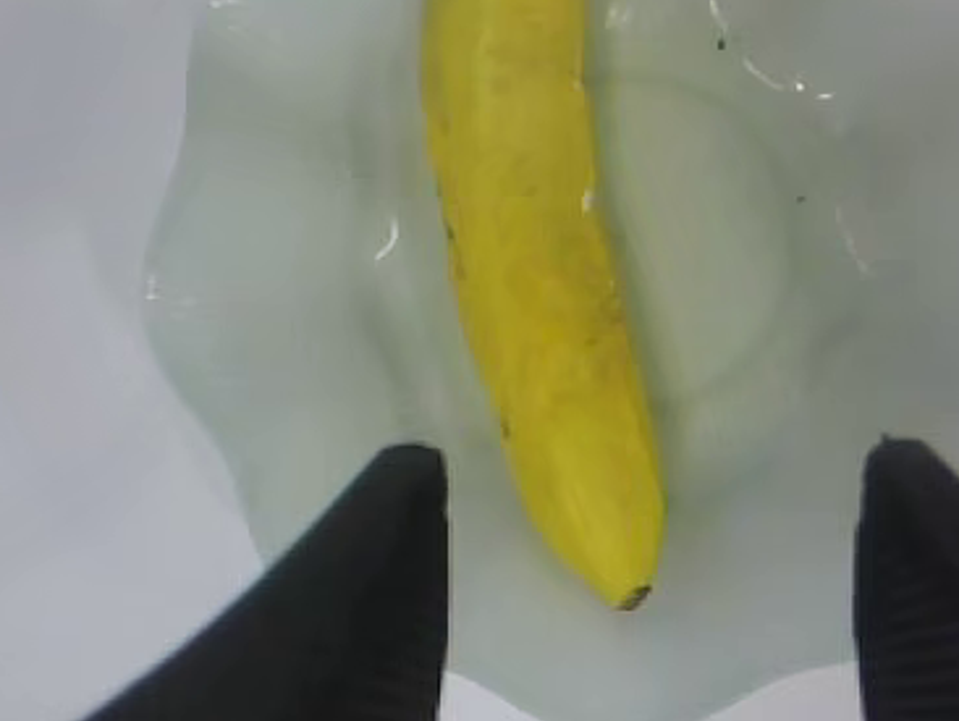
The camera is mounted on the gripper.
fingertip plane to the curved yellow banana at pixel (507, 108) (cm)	19.0
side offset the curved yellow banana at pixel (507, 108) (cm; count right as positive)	-3.2
